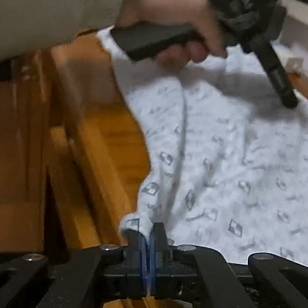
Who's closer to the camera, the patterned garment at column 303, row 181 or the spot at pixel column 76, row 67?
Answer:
the patterned garment at column 303, row 181
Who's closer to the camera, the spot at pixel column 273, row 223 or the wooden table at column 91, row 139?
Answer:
the spot at pixel column 273, row 223
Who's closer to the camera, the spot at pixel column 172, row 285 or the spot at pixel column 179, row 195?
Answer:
the spot at pixel column 172, row 285
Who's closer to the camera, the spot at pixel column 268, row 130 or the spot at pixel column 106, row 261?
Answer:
the spot at pixel column 106, row 261
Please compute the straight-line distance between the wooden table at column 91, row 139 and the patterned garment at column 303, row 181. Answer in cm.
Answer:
18.5 cm
